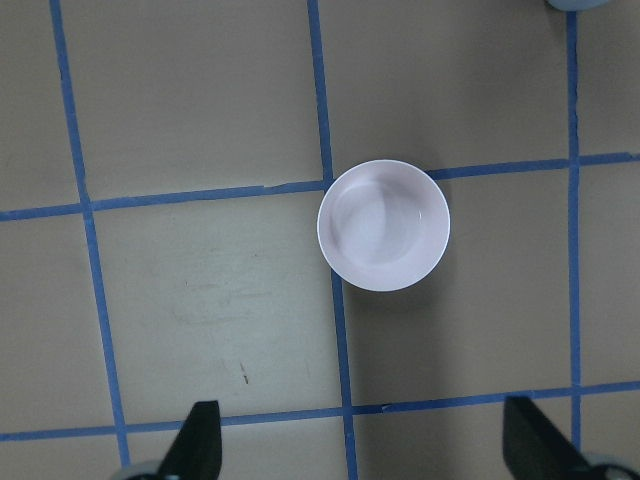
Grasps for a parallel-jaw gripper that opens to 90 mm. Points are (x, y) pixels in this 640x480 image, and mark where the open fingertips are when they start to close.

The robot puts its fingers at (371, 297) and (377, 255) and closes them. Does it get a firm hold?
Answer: Yes

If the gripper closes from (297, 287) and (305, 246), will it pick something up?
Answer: No

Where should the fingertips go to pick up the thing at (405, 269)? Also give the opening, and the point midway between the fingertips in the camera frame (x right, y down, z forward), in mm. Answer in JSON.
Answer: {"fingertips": [[396, 248], [454, 249]], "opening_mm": 56, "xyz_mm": [100, 7, 449]}

